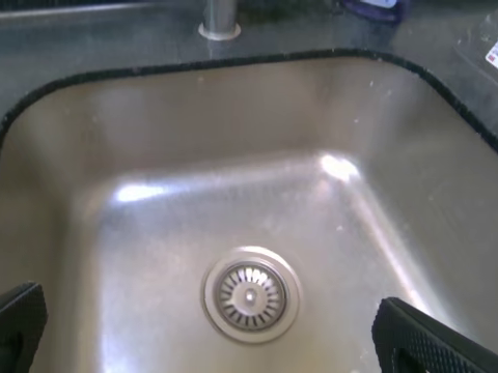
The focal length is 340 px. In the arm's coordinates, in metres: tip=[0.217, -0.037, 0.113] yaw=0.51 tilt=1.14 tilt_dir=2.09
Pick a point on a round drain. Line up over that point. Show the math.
Round drain: pixel (249, 293)
Going straight down, the gripper lands at: (213, 370)
Error right in the picture ≈ 0.036 m
Error up in the picture ≈ 0.100 m
Picture right, in the arm's axes = (cos(yaw), sin(yaw)) = (cos(0.51), sin(0.51)) = (0.873, 0.488)
Picture up, in the arm's axes = (-sin(yaw), cos(yaw)) = (-0.488, 0.873)
Move = error right * picture right + error up * picture up = 0.036 * (0.873, 0.488) + 0.100 * (-0.488, 0.873) = (-0.017, 0.105) m
Goal = tip + move = (0.217, -0.037) + (-0.017, 0.105) = (0.200, 0.068) m
Length of the move = sqrt((-0.017)^2 + 0.105^2) = 0.106 m
Already lined up (within 0.02 m)? 0.106 >= 0.02, so no
